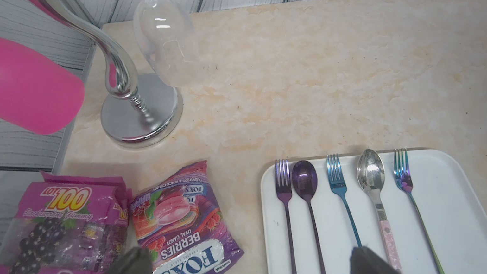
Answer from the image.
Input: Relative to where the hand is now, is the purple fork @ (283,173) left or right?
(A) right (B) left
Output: (A) right
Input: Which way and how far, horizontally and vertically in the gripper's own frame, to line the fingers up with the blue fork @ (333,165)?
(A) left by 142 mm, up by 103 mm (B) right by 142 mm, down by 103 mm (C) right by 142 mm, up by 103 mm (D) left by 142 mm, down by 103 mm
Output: (B) right by 142 mm, down by 103 mm
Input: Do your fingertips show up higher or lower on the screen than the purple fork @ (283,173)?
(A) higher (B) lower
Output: (B) lower
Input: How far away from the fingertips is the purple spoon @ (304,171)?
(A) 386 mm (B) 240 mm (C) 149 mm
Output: (B) 240 mm
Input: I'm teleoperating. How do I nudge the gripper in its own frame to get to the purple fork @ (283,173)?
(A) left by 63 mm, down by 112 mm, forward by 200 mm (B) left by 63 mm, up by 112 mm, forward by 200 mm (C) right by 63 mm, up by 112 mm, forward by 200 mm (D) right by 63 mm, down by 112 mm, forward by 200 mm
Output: (D) right by 63 mm, down by 112 mm, forward by 200 mm
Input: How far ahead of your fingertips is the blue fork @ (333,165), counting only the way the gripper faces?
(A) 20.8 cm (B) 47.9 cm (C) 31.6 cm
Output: (A) 20.8 cm
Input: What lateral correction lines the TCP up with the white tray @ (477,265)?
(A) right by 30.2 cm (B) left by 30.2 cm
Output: (A) right by 30.2 cm
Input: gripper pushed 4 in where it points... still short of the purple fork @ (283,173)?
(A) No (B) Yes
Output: (B) Yes
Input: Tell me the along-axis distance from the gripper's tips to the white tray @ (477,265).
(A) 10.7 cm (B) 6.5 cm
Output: (A) 10.7 cm
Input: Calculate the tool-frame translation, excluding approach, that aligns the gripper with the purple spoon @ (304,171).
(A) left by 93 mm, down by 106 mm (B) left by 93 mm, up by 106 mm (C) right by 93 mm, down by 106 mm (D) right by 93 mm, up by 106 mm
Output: (C) right by 93 mm, down by 106 mm
